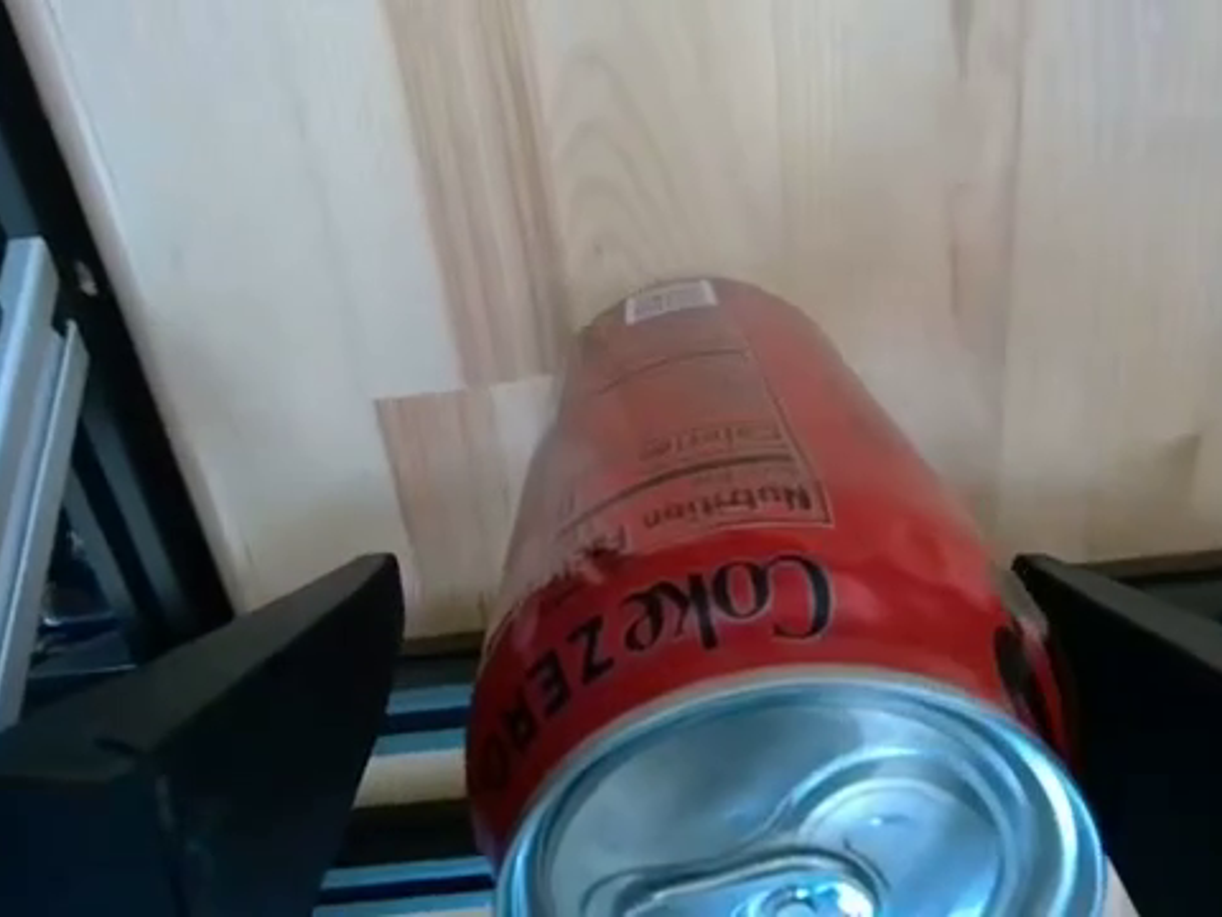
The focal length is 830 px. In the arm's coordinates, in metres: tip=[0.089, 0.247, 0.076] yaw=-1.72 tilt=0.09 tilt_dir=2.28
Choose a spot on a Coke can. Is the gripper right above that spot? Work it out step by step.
Coke can: pixel (767, 666)
Going straight down, the gripper lands at: (721, 602)
Gap right in the image ≈ 0.002 m
Gap up in the image ≈ 0.020 m, ignoring height (the point only appears below the landing spot because of the viewpoint)
Image right, in the arm's axes = (cos(yaw), sin(yaw)) = (cos(-1.72), sin(-1.72)) = (-0.149, -0.989)
Image up, in the arm's axes = (-sin(yaw), cos(yaw)) = (0.989, -0.149)
Move = gap right × image right + gap up × image up = 0.002 × (-0.149, -0.989) + 0.020 × (0.989, -0.149) = (0.019, -0.005) m
Goal = tip + move = (0.089, 0.247) + (0.019, -0.005) = (0.108, 0.242) m
Distance to move = √(0.019² + (-0.005)²) = 0.01965 m
Lined up (within 0.02 m)? 0.01965 < 0.02, so yes
